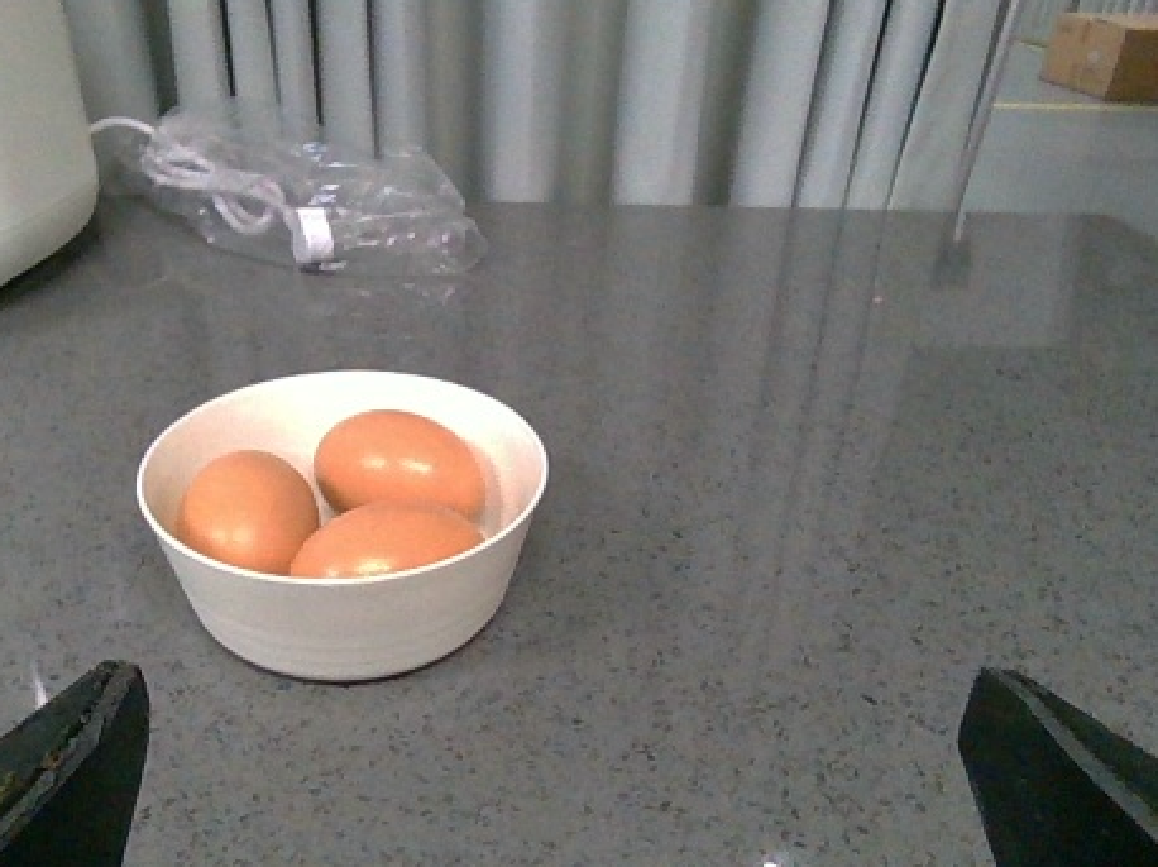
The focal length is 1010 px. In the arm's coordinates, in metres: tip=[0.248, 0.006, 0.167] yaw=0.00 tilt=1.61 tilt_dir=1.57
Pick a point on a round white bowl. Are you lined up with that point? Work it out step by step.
Round white bowl: at (342, 610)
Going straight down, the gripper lands: below the image
Error right in the image ≈ -0.039 m
Error up in the image ≈ 0.131 m
Image right, in the arm's axes = (cos(yaw), sin(yaw)) = (cos(0.00), sin(0.00)) = (1.000, 0.000)
Image up, in the arm's axes = (-sin(yaw), cos(yaw)) = (0.000, 1.000)
Move = error right * image right + error up * image up = -0.039 * (1.000, 0.000) + 0.131 * (0.000, 1.000) = (-0.039, 0.131) m
New position = tip + move = (0.248, 0.006) + (-0.039, 0.131) = (0.209, 0.137) m
Length of the move = sqrt((-0.039)^2 + 0.131^2) = 0.137 m
Lined up (within 0.02 m)? 0.137 >= 0.02, so no
